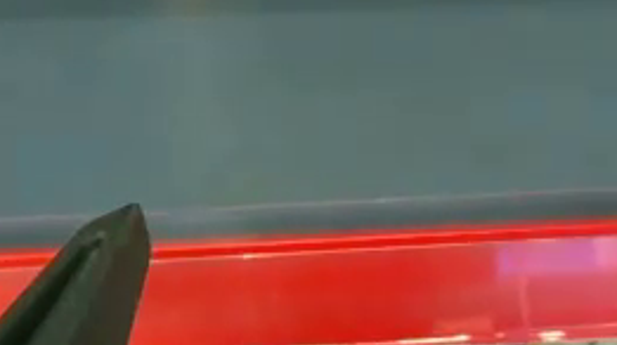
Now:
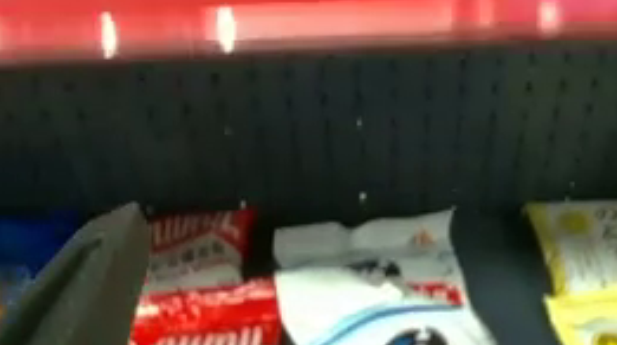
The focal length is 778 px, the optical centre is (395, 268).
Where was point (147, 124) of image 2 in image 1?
hidden
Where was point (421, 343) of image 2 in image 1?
out of view
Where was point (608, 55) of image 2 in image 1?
hidden
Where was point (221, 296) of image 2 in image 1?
out of view
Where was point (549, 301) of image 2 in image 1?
out of view
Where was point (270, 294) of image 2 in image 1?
out of view
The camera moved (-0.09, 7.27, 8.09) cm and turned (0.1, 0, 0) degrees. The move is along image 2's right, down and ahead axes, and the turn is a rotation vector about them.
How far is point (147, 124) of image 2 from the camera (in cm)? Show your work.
In image 1: hidden, so can't triangulate
Estimated depth ≈ 53.0 cm
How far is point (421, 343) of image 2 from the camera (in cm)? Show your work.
In image 1: out of view, so can't triangulate
Estimated depth ≈ 45.5 cm
